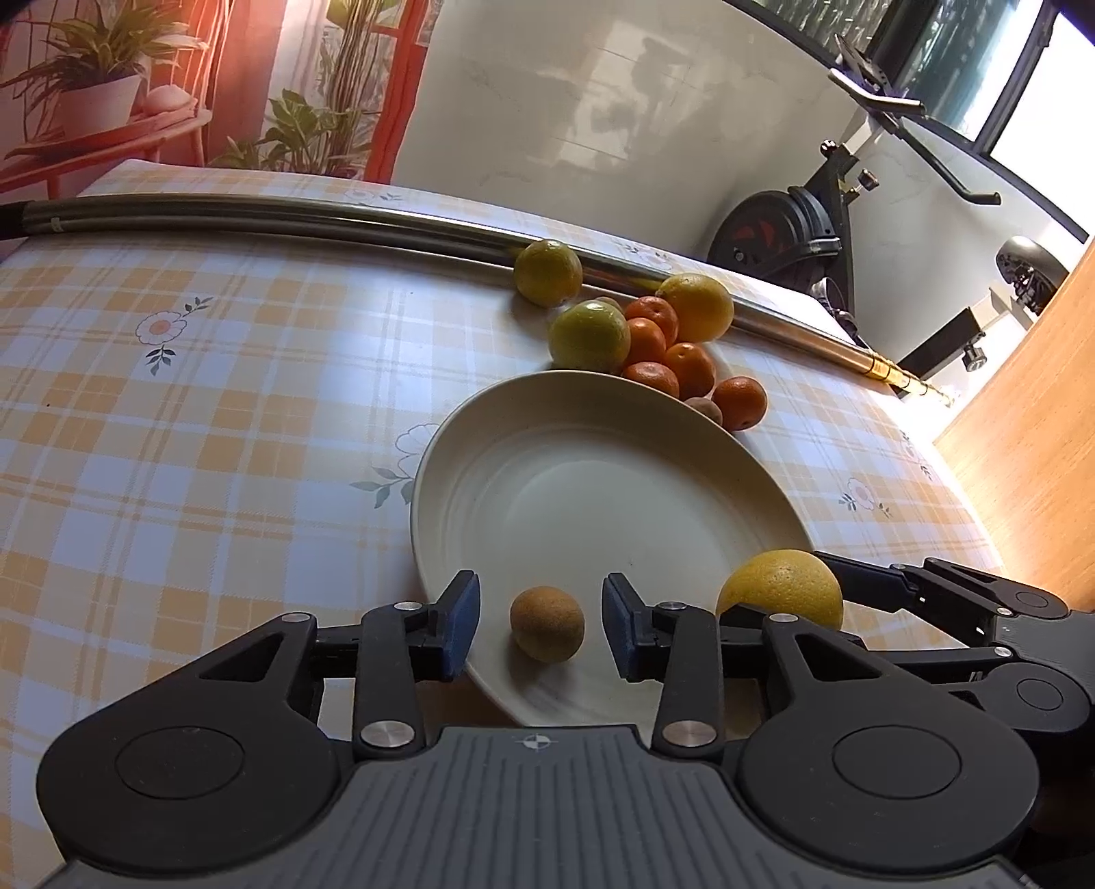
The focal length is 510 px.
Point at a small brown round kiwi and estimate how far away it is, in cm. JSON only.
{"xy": [545, 619], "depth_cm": 15.9}
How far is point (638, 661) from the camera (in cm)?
9.9
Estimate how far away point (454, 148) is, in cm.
120.7
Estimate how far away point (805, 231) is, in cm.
107.7
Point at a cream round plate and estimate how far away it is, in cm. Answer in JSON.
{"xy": [560, 479], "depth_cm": 24.2}
